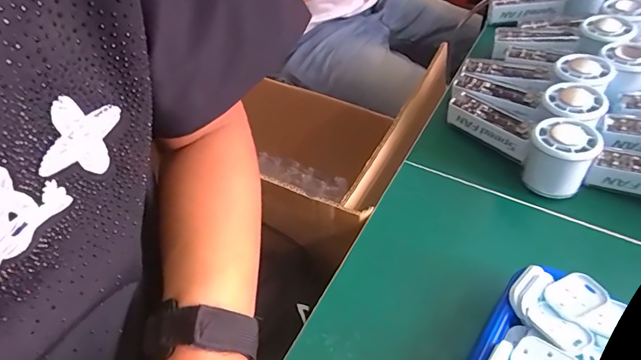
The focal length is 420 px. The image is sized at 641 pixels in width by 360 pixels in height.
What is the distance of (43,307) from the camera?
0.679 ft

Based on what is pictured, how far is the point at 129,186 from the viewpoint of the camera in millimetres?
211

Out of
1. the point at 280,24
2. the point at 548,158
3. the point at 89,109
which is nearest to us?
the point at 89,109

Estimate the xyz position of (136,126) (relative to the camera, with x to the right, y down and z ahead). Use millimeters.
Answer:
(-88, -25, 200)

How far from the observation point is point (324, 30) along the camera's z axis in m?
0.858

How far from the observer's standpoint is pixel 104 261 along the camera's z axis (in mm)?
218

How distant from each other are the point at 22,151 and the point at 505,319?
1.030 ft

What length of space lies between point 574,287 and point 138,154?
314 millimetres

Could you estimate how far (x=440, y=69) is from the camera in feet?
1.953

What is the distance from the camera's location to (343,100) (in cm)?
78.0

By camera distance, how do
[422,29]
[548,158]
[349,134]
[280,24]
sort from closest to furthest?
[280,24] → [548,158] → [349,134] → [422,29]

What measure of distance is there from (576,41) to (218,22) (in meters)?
0.458

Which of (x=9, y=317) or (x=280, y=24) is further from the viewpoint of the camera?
(x=280, y=24)

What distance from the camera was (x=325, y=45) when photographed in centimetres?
84.4

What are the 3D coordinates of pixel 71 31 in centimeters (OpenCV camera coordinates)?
(-9.7, -5.8, 16.3)

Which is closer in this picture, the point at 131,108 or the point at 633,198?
the point at 131,108

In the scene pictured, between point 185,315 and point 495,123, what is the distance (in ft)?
1.150

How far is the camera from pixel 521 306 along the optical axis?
1.002ft

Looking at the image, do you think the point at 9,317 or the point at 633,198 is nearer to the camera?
the point at 9,317

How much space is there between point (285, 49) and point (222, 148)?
3.28 inches

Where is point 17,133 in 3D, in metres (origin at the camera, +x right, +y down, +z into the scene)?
(-0.111, -0.017, 0.153)

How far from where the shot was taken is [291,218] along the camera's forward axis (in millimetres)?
469

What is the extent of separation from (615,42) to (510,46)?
111mm
